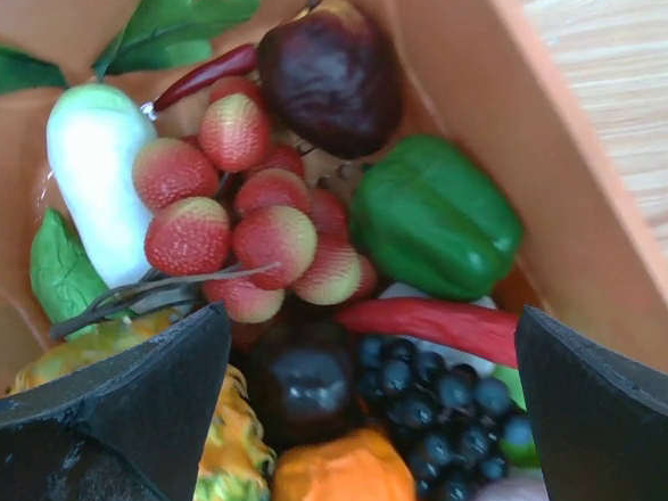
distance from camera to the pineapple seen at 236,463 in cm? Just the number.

18.7

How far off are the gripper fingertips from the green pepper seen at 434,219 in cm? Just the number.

10.2

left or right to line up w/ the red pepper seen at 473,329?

right

